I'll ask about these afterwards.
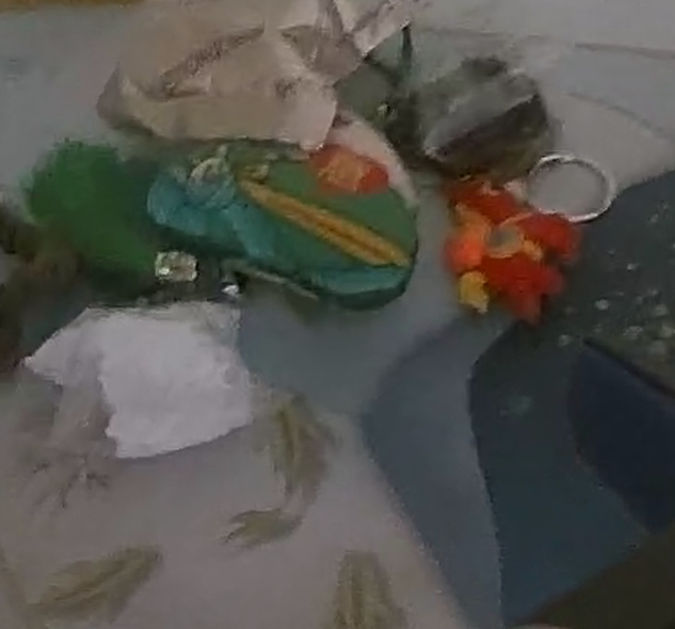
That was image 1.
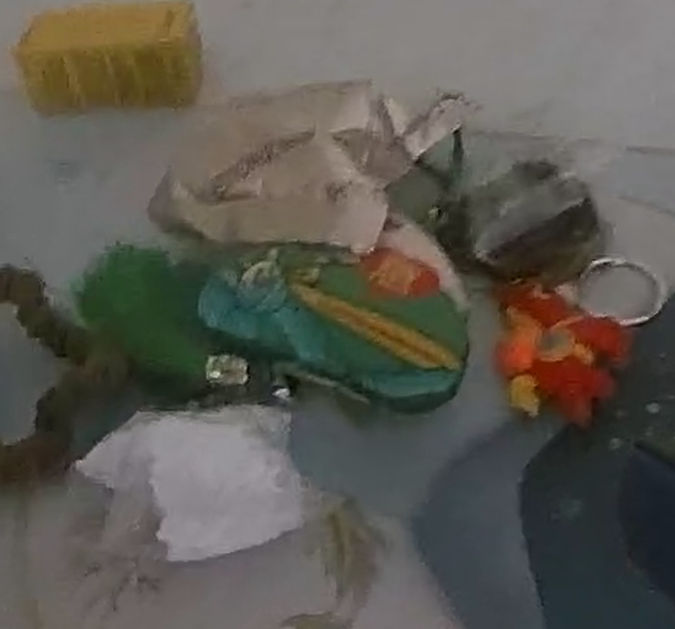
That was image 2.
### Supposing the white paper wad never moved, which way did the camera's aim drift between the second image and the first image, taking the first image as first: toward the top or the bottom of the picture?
The top.

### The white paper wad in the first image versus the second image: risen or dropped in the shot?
Risen.

